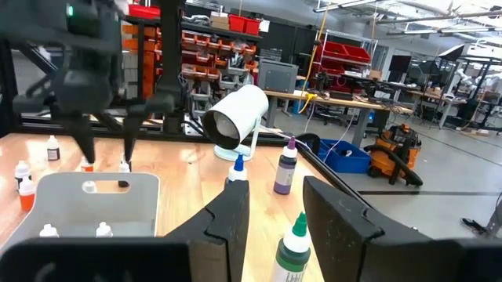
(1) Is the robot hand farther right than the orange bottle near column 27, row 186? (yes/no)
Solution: yes
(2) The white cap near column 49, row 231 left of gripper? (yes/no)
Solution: yes
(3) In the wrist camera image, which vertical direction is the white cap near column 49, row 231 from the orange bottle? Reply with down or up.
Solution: down
